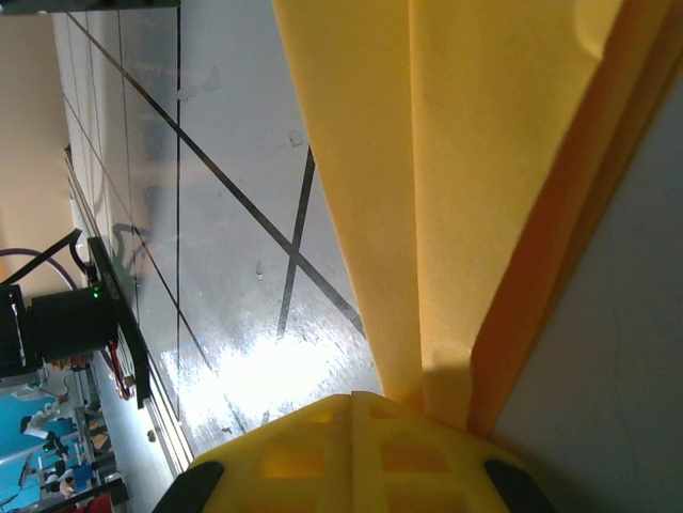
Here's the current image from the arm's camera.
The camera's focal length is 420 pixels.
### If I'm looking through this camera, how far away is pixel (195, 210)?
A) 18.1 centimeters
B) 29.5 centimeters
A

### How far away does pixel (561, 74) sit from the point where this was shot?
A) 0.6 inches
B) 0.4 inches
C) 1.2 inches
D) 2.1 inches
D

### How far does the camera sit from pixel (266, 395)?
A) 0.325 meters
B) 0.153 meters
B

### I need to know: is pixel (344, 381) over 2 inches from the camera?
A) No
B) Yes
B

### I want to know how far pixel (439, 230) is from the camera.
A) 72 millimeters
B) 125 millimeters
A

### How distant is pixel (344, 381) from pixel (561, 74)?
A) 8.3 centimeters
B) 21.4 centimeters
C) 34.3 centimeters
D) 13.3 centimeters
A

